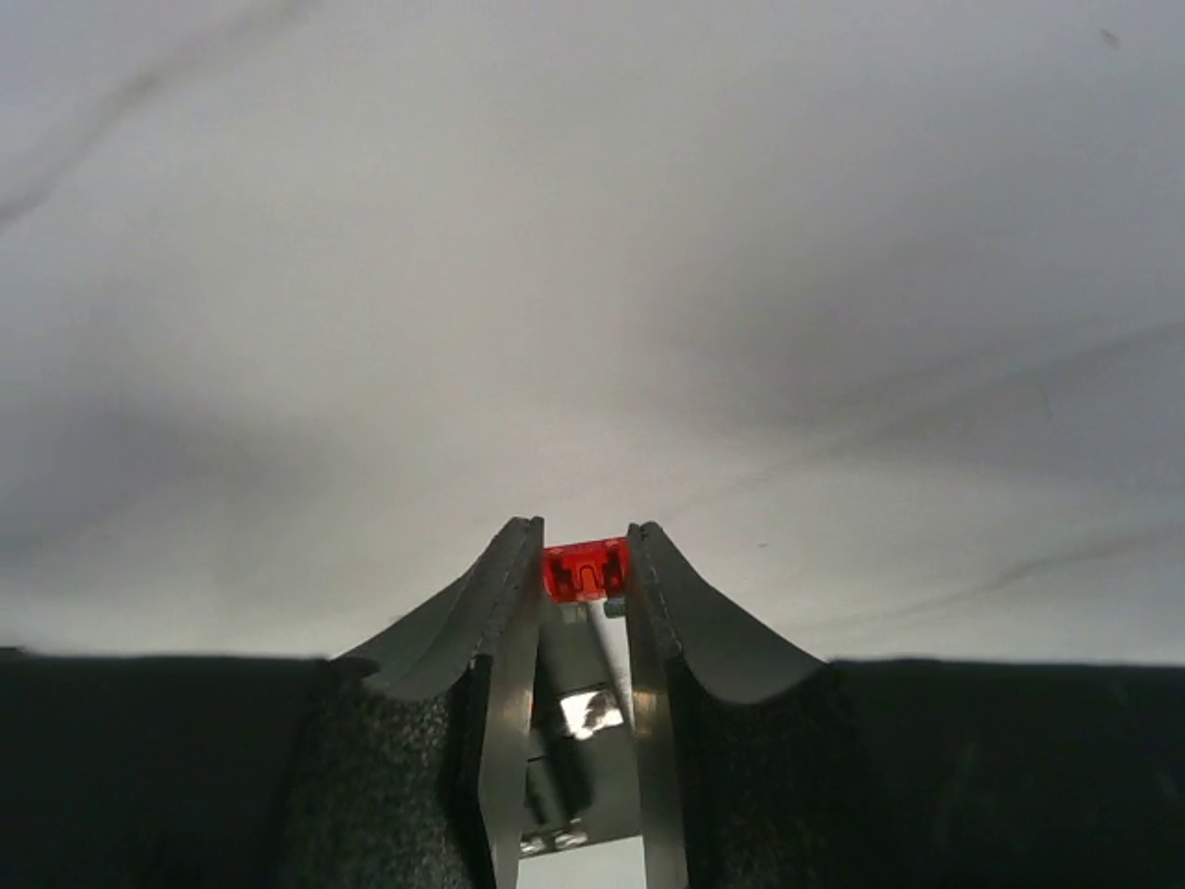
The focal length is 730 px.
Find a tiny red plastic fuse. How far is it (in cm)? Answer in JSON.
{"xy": [586, 573], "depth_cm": 15.2}
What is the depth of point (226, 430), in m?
0.257
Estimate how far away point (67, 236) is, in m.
0.265
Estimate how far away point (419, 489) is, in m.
0.241
